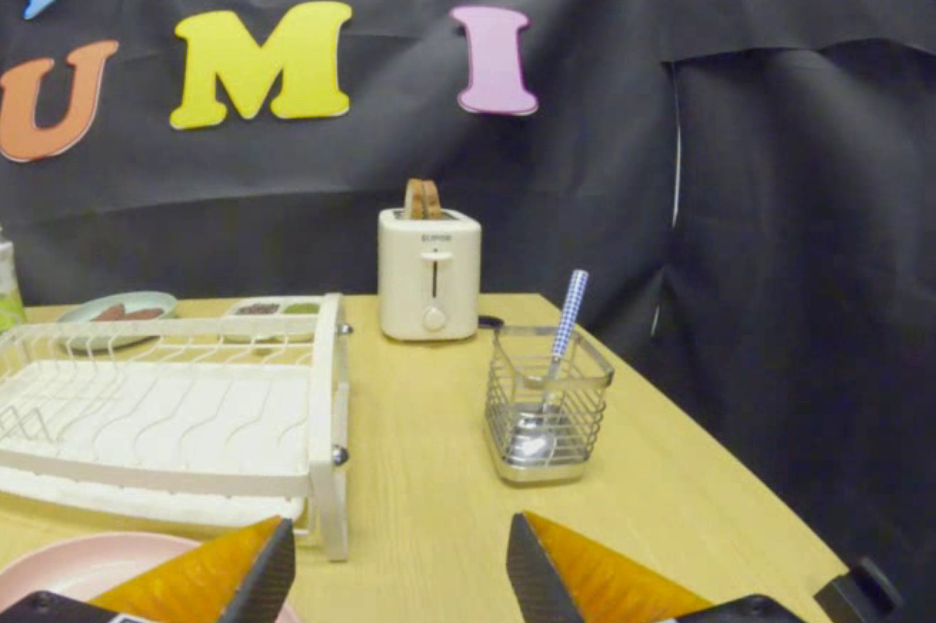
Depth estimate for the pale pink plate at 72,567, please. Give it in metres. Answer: 0.172 m
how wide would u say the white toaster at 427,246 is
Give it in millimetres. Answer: 120 mm
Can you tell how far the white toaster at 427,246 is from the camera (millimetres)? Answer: 518 mm
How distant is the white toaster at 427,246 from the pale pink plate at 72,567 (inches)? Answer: 19.2 in
